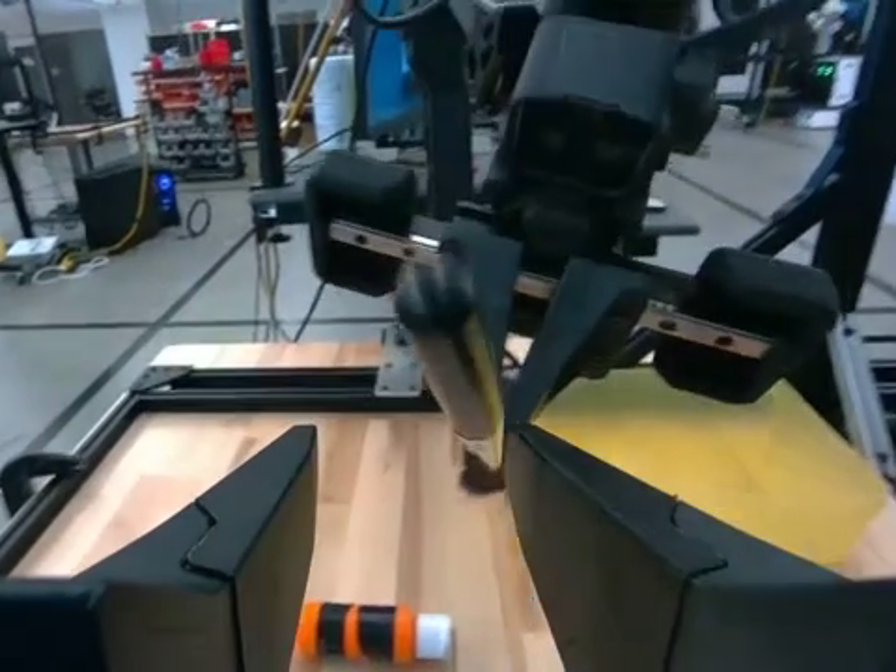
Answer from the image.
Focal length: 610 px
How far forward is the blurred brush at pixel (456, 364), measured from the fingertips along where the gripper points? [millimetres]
Roughly 27mm.
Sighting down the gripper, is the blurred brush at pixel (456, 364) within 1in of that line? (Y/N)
Y.
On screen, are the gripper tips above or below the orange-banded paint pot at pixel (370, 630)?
Above.
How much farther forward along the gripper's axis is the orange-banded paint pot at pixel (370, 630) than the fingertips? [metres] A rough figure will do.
Roughly 0.20m.
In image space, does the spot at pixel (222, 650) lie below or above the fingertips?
Below.
